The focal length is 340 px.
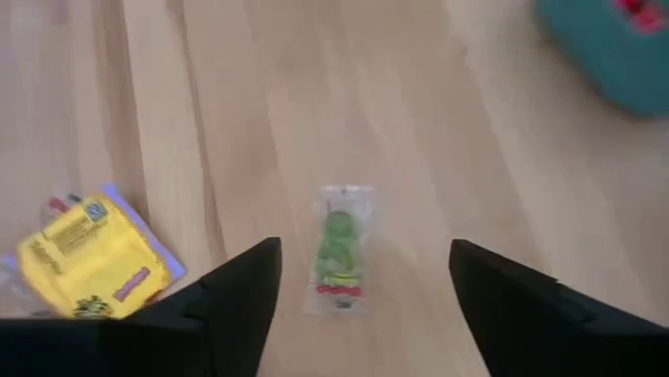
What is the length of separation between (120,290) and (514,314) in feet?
0.719

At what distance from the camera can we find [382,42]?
240mm

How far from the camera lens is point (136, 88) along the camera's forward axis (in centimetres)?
24.9

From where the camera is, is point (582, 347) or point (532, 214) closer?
point (582, 347)

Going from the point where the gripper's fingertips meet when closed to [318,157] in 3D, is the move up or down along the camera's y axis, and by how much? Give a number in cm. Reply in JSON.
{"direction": "up", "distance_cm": 4.1}

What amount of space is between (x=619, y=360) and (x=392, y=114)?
193mm

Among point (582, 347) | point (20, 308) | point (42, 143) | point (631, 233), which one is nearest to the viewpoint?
point (582, 347)

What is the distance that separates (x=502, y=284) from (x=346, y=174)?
0.493 ft

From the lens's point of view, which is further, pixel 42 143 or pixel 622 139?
pixel 42 143

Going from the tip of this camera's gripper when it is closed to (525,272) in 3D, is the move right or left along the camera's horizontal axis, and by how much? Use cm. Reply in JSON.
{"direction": "right", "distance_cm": 3.5}

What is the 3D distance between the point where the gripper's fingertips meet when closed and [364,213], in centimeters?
10.5

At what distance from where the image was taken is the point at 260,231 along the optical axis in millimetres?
216

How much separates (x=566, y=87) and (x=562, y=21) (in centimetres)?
4.1

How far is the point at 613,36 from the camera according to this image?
184 mm

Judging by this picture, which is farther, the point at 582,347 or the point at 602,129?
the point at 602,129

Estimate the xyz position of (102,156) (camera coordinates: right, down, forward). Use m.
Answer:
(-0.167, -0.025, 0.239)

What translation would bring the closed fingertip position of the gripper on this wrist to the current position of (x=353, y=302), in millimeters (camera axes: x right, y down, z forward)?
(0, 47, 93)

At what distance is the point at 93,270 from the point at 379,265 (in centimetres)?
17.5

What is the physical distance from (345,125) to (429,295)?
120 millimetres

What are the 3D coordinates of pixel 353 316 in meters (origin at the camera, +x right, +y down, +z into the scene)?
(0.010, 0.074, 0.200)

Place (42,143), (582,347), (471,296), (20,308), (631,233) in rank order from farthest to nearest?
(42,143) > (20,308) > (631,233) > (471,296) > (582,347)

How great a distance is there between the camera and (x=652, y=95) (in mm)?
191

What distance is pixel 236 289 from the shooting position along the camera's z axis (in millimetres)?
69

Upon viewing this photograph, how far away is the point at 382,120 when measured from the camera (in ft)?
0.743

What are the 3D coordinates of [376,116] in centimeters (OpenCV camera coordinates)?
(2.7, -5.0, 22.8)

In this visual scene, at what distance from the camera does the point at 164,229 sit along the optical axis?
0.730 feet

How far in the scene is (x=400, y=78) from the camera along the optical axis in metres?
0.232
